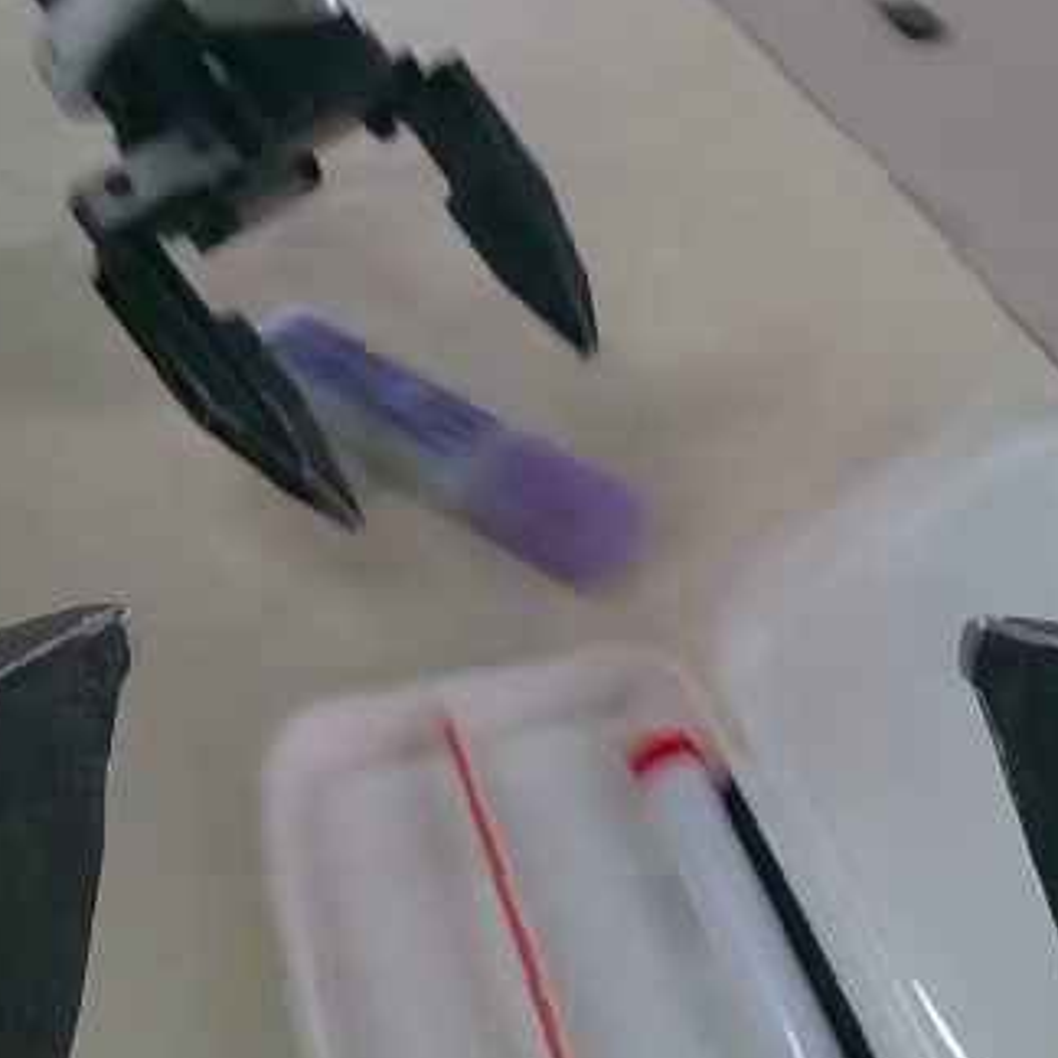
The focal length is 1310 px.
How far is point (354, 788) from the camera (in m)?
0.249
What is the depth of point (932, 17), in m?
0.488
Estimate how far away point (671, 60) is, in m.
0.460
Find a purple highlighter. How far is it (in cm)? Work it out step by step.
Location: (504, 478)
Edge pixels: (418, 493), (468, 402)
Size in the image = sqrt((468 - 418)**2 + (493 - 402)**2) = 104 px
Real size ~ 2.5 cm
Depth = focal length * real size / size in the image = 1310 * 2.5 / 104 = 31.5 cm
